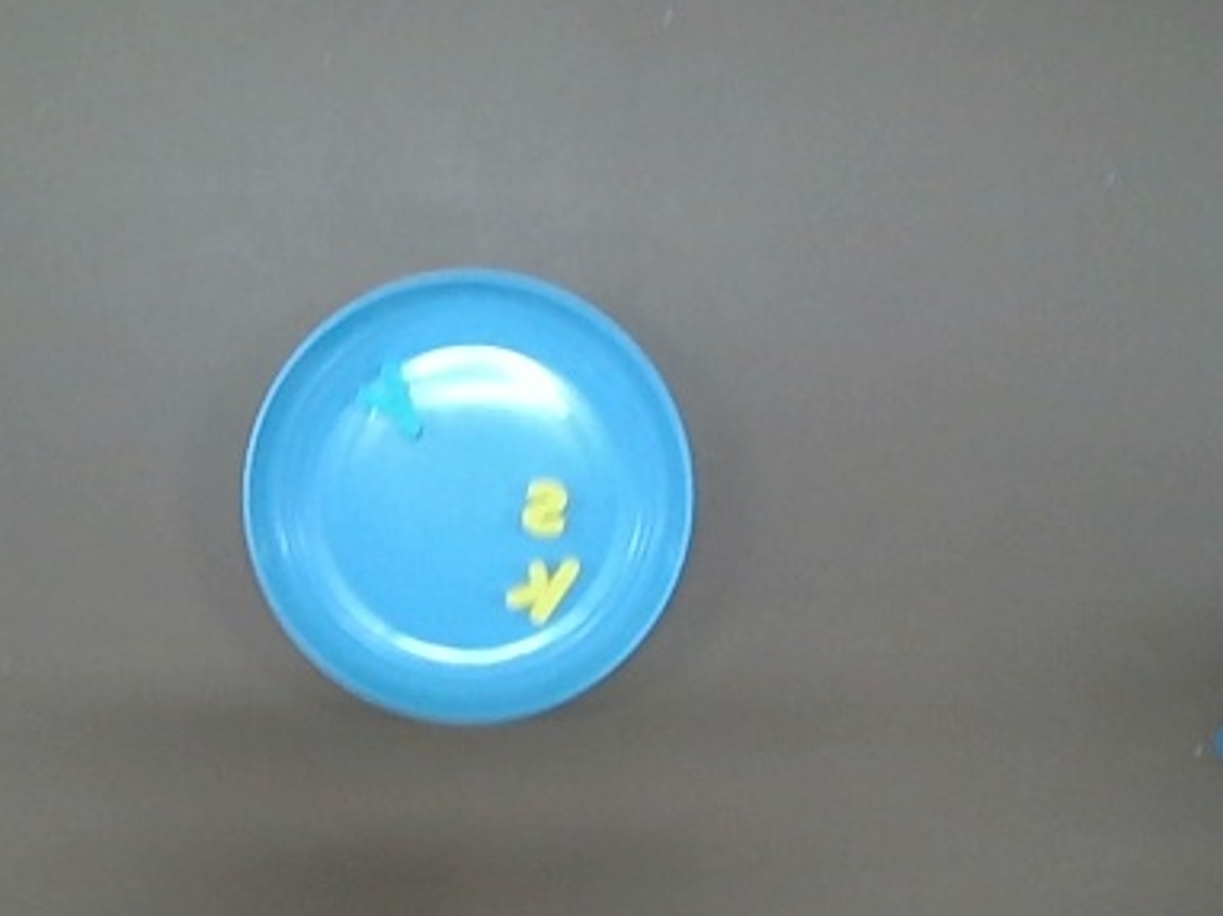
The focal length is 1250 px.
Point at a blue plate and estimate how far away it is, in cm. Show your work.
Pixel: (469, 466)
Opposite edges: (244, 498), (693, 498)
Size in the image = 693 - 244 = 449 px
Actual size: about 19.7 cm
Depth = focal length * actual size / size in the image = 1250 * 19.7 / 449 = 54.8 cm
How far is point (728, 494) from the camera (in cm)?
57.3
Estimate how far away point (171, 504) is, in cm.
56.4
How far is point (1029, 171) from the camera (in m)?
0.56
